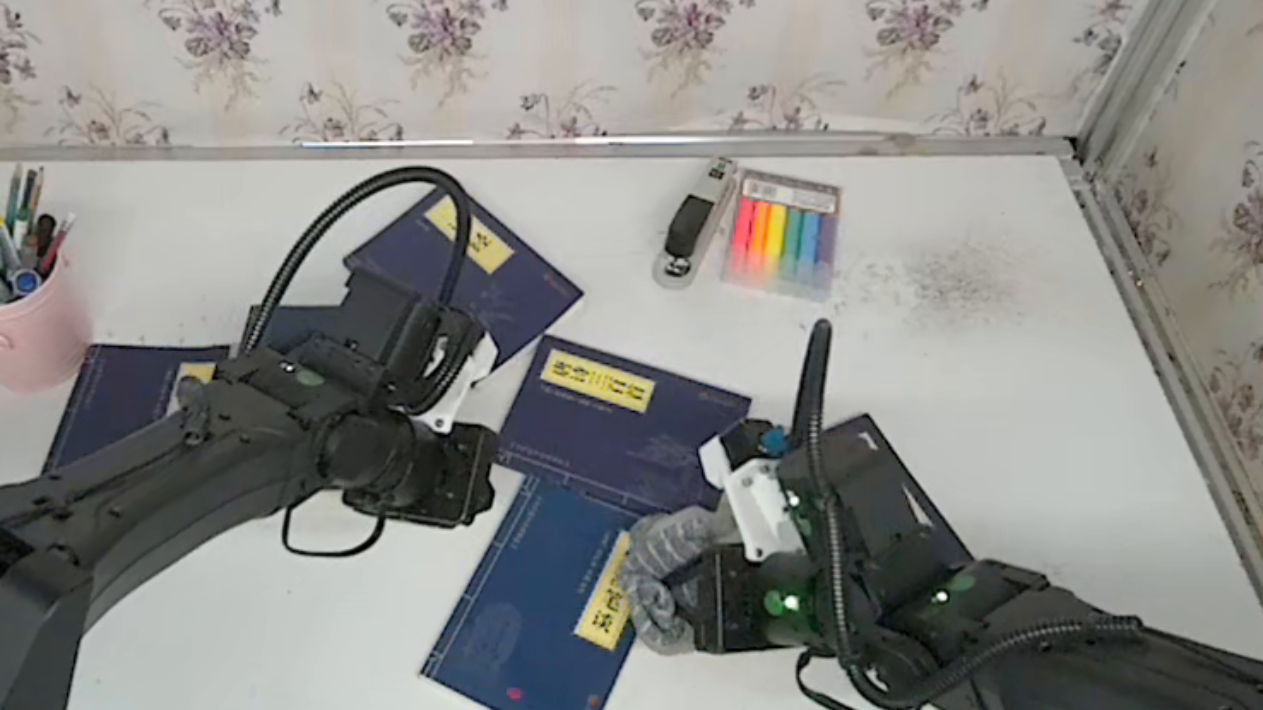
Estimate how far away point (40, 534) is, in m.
0.498
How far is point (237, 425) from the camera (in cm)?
62.0
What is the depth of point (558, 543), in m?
0.953
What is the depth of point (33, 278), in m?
0.983
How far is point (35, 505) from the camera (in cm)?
51.3
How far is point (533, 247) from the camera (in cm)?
113.3
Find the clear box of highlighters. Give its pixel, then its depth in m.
(782, 233), 1.159 m
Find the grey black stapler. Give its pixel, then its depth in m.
(690, 240), 1.099 m
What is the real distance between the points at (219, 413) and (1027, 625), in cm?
41.2
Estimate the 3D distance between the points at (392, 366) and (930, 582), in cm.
32.5
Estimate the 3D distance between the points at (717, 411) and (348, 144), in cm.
48.0
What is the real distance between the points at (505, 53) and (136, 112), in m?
0.373
